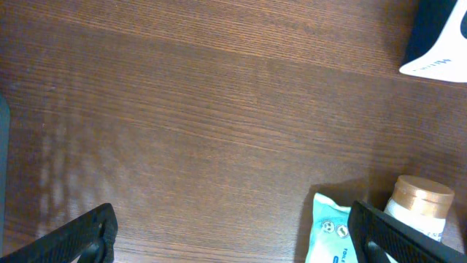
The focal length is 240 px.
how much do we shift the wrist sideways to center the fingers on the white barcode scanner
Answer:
7.6 inches right, more or less.
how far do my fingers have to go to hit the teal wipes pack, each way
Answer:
Head 4.3 inches right, 6.3 inches down and 4.2 inches forward.
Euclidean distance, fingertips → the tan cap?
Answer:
Approximately 9.6 inches.
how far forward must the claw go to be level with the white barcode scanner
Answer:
6.4 inches forward.
